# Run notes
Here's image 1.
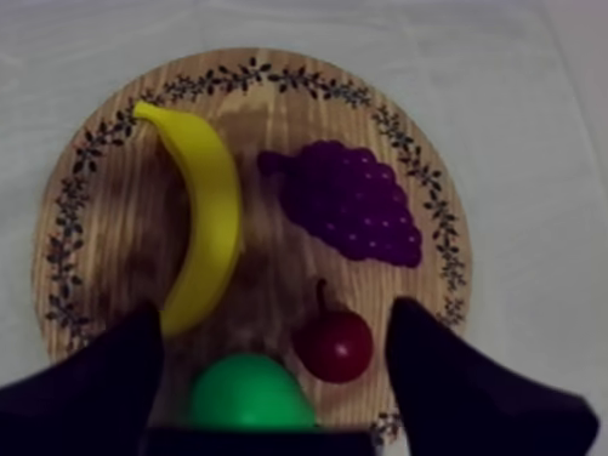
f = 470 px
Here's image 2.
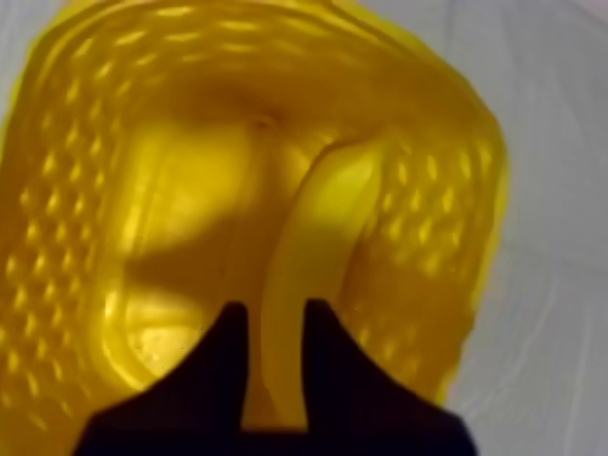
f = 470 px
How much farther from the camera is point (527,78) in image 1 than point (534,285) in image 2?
11.7 cm

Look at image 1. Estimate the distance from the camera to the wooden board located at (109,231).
27.8 cm

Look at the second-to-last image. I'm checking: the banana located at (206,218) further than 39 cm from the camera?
no

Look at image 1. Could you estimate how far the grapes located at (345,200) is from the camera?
28.1 cm

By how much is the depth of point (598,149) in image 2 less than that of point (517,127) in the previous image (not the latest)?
9.5 cm

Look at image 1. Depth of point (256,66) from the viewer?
31.8 cm

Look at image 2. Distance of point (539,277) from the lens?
28.4 cm

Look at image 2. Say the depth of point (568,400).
29.2 cm

